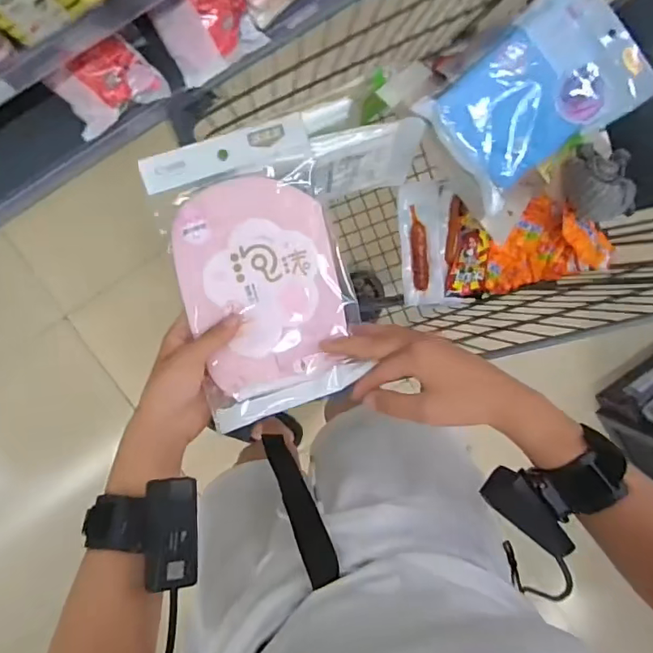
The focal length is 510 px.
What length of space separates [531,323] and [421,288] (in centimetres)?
23.7

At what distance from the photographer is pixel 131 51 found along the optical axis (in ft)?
3.140

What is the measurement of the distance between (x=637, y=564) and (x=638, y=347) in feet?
3.910

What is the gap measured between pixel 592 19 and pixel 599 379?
3.530ft

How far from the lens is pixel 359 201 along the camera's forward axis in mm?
808

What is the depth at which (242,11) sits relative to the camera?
37.83 inches

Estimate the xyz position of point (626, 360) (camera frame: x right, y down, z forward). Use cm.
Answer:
(81.7, 9.4, 138.5)

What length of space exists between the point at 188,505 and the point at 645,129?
73.6 centimetres

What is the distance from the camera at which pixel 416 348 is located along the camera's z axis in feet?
1.213

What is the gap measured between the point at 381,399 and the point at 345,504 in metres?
0.123

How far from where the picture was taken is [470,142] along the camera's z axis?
64.8cm

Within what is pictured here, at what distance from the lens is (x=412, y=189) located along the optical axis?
2.668ft

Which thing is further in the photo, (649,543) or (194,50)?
(194,50)

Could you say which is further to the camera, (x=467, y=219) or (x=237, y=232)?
(x=467, y=219)

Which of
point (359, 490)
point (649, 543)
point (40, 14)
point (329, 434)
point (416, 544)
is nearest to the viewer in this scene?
point (649, 543)

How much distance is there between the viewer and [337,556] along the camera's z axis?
15.31 inches

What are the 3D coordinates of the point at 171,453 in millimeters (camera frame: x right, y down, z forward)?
(-120, 98, 394)

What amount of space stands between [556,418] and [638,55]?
522mm

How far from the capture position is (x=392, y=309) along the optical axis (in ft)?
2.730

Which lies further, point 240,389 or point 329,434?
point 329,434

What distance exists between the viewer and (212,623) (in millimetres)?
426

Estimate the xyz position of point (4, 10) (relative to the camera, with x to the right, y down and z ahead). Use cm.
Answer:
(-41.1, -40.3, 64.9)

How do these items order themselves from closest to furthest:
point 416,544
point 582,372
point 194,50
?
point 416,544, point 194,50, point 582,372
